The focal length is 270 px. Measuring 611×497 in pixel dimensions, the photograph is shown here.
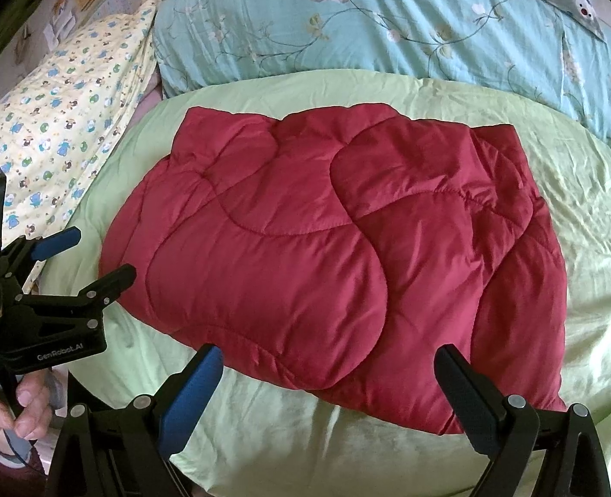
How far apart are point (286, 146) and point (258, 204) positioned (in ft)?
0.294

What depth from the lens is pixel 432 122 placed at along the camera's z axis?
0.235 meters

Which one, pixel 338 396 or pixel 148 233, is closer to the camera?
pixel 338 396

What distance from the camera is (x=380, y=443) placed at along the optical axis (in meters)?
0.164

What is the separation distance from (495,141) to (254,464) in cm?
40.4

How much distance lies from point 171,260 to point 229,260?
0.217 feet

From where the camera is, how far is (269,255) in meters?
0.189

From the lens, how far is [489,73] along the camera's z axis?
1.171ft

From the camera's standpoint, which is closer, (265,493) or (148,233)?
(265,493)

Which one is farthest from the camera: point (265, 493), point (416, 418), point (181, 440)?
point (265, 493)

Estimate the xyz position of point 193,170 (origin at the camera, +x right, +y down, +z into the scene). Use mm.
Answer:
(-134, -93, 287)

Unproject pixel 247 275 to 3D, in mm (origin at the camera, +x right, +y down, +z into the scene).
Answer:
(-42, 19, 186)

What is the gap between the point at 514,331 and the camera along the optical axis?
4.82 inches

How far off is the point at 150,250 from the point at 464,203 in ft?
0.943

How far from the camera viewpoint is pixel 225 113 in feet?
1.084

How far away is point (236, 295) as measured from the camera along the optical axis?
0.183 m

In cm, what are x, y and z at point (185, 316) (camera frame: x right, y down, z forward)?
(-9.9, 5.3, 19.6)

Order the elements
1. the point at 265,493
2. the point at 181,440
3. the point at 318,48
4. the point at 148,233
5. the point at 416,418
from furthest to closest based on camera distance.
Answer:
1. the point at 318,48
2. the point at 148,233
3. the point at 265,493
4. the point at 416,418
5. the point at 181,440

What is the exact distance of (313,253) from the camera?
0.182 metres

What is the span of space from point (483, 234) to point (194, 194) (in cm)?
26.7

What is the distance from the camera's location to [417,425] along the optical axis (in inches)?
5.20

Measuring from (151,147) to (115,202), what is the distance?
17.3cm
